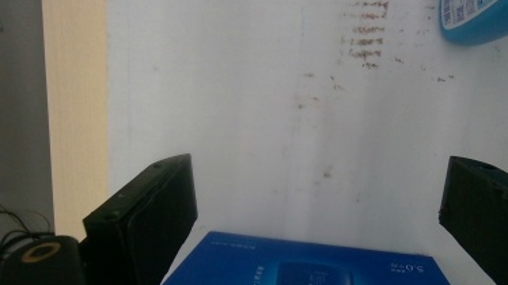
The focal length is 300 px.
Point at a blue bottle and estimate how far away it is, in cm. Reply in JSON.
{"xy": [485, 11], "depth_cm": 19.8}
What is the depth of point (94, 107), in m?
0.34
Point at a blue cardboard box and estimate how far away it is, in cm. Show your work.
Position in the image: (249, 274)
Opposite edges: (174, 272), (440, 272)
Size in the image = 440 - 174 = 266 px
Physical size ≈ 24.7 cm
Distance from the camera = focal length · physical size / size in the image = 300 · 24.7 / 266 = 27.9 cm
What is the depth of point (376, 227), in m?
0.31
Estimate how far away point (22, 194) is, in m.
1.14
